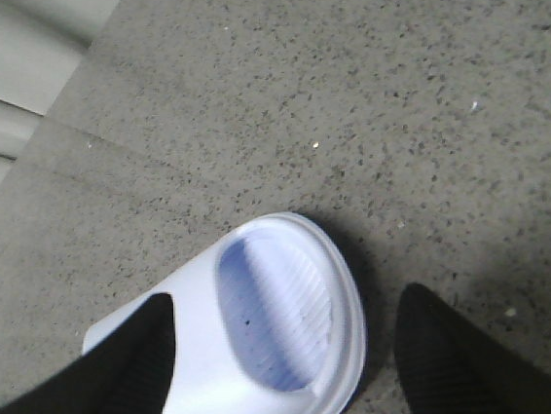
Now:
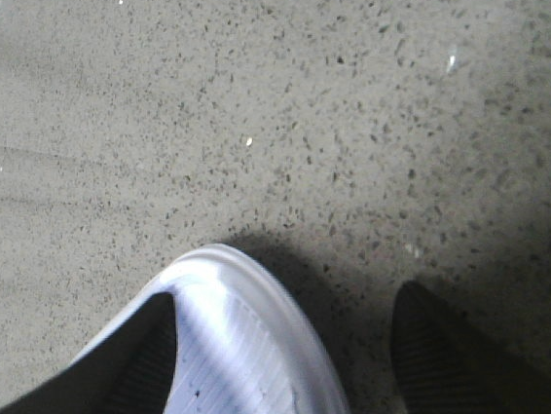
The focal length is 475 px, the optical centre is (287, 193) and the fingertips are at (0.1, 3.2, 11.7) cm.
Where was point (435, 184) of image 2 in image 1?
[449, 186]
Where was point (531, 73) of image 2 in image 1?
[524, 119]
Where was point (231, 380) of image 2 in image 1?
[281, 307]
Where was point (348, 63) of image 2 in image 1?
[401, 97]
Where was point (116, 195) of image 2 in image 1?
[196, 175]
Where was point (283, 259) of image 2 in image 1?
[330, 230]
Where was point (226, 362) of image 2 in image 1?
[277, 296]
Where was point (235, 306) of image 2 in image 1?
[293, 254]
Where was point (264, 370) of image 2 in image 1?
[307, 300]
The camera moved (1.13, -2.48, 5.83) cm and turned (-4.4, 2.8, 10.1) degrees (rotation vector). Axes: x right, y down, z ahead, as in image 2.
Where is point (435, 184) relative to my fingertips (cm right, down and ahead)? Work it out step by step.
Match in image 1: (449, 186)
Lens distortion: small
Corrected for the turn = (449, 186) rotated by (4.4, -2.8, -10.1) degrees = (418, 124)
Parallax in y = 124 − 184 = -60 px
Pixels from centre = 124 − 193 = -69 px
Depth = (focal length × move down − pixels from centre × move ahead) / parallax = (475 × (-2.48) − (-69) × 5.83) / (-60) = (-1178 − (-402.27)) / (-60) = -775.73 / (-60) = 12.9 cm
Right of the camera = (x − centre x) × depth / focal length = (435 − 287) × 12.9 / 475 = 4.0 cm
Down from the camera = (y − centre y) × depth / focal length = (184 − 193) × 12.9 / 475 = -0.2 cm
From the fingertips = (right, down, depth) − fingertips = (4.0, -0.2, 12.9) − (0.1, 3.2, 11.7) = (3.9, -3.4, 1.2) cm
If I closed now, would that point be between the fingertips? no
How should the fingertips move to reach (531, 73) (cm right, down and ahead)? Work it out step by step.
Match in image 1: (524, 119)
Lens distortion: small
Corrected for the turn = (524, 119) rotated by (4.4, -2.8, -10.1) degrees = (480, 45)
Parallax in x = 480 − 531 = -51 px
Pixels from centre = 480 − 287 = 193 px
Depth = (focal length × move right − pixels from centre × move ahead) / parallax = (475 × 1.13 − 193 × 5.83) / (-51) = (536.75 − 1125.19) / (-51) = -588.44 / (-51) = 11.5 cm
Right of the camera = (x − centre x) × depth / focal length = (531 − 287) × 11.5 / 475 = 5.9 cm
Down from the camera = (y − centre y) × depth / focal length = (73 − 193) × 11.5 / 475 = -2.9 cm
From the fingertips = (right, down, depth) − fingertips = (5.9, -2.9, 11.5) − (0.1, 3.2, 11.7) = (5.8, -6.1, -0.2) cm
If I closed now, would that point be between the fingertips? no
